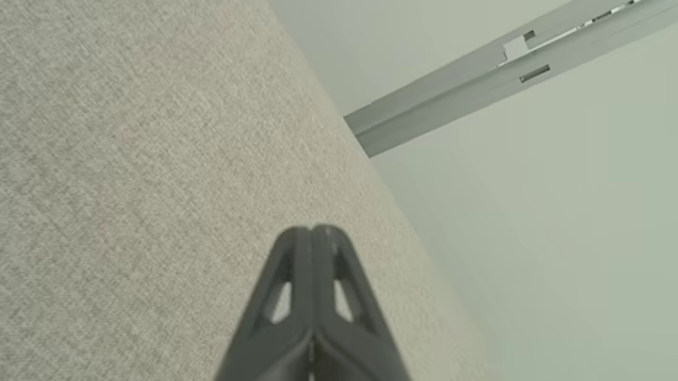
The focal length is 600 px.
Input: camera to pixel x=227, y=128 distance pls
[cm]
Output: Around 28.6 cm.
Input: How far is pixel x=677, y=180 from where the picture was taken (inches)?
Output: Around 30.4 in.
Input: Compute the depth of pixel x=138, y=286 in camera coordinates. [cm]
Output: Around 19.9 cm.
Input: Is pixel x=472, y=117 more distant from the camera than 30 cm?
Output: Yes.
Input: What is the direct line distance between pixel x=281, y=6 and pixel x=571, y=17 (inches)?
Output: Around 12.8 in.
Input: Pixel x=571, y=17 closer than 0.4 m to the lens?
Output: No.
